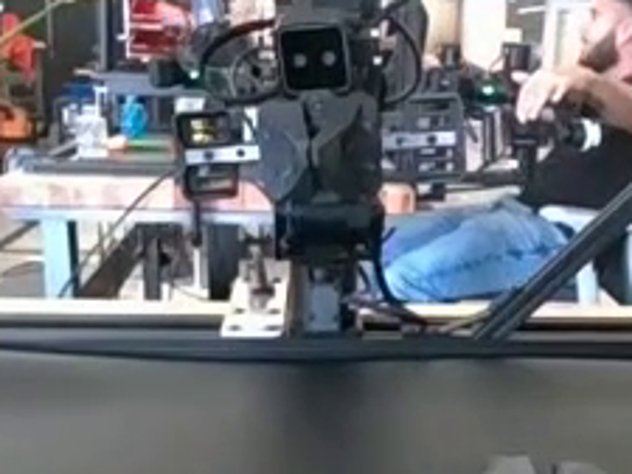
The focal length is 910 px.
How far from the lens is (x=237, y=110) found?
59.8 cm

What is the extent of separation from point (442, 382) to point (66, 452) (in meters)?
0.271

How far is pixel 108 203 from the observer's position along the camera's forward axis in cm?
183.6

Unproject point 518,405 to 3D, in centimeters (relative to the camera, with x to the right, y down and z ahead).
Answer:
(14.6, 12.1, 63.5)

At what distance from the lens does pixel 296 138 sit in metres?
0.584

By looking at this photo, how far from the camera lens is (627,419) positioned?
23.90 inches

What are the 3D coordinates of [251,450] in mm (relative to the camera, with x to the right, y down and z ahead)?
(-38, 132, 562)

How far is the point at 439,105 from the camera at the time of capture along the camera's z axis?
62.2cm

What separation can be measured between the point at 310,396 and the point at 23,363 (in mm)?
220

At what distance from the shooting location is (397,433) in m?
0.585

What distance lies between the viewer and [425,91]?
62.1 centimetres

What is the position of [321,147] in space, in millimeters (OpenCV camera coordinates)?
(6, -54, 574)

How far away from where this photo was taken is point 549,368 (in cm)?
70.9

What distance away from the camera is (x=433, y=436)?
22.83 inches
